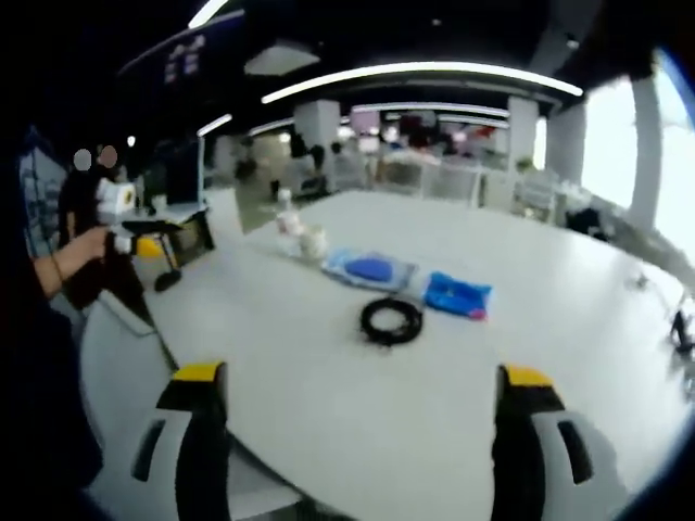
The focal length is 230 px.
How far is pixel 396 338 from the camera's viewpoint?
1.108 ft

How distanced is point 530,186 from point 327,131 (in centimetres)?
473.5

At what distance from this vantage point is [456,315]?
0.387m

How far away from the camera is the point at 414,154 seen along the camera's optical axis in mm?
2059

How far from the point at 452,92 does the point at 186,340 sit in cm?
621.0

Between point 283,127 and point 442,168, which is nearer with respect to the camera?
point 442,168

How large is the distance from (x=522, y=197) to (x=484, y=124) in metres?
3.061

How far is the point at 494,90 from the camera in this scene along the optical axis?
3.555 meters

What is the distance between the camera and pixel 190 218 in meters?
0.621

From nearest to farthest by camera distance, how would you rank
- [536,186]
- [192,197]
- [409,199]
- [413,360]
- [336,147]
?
[413,360], [192,197], [409,199], [536,186], [336,147]

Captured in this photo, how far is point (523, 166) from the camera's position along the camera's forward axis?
252.0 cm

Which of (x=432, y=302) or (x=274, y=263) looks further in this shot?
(x=274, y=263)

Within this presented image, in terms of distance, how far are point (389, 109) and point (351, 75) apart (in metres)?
1.745

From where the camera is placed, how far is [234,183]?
4.616 metres

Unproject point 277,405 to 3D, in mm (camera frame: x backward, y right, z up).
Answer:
(-251, -104, -185)

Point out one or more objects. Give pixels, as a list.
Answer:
- cable (391,320)

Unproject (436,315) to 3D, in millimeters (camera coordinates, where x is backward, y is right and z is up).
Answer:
(-394, 143, -90)

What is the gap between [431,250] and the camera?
2.009ft
